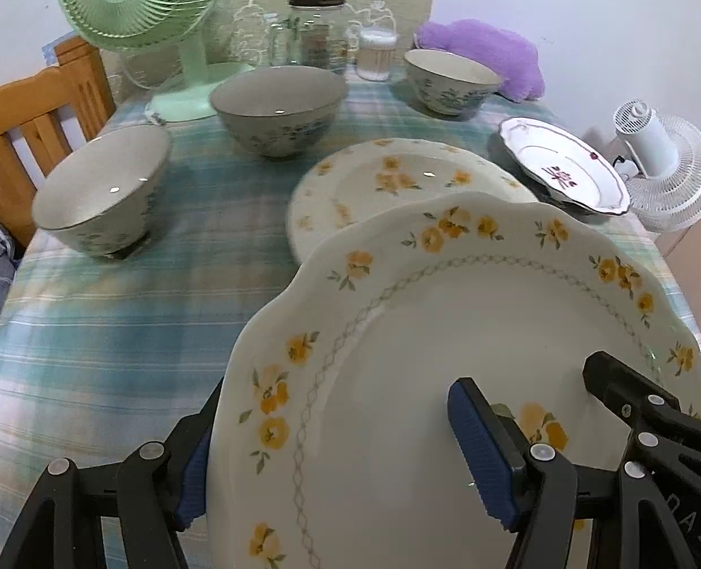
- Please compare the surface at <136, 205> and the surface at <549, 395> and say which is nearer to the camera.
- the surface at <549, 395>
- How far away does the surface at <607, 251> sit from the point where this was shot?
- 132 millimetres
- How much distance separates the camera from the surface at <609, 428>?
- 111 millimetres
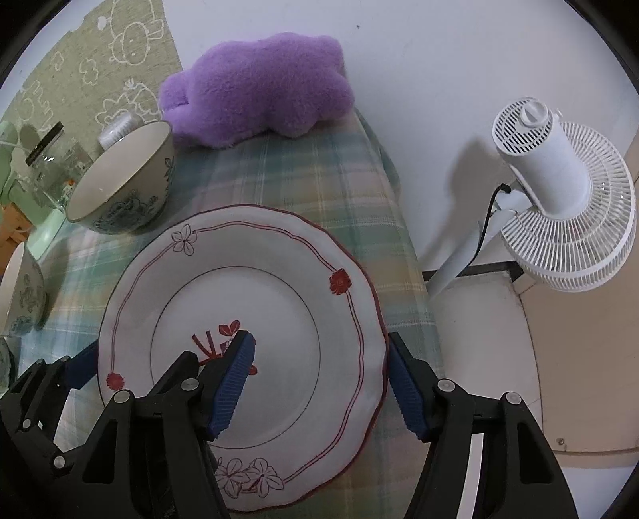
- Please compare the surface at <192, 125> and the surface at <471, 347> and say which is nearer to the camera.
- the surface at <192, 125>
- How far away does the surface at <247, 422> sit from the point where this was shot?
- 115 millimetres
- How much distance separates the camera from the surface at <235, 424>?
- 115 millimetres
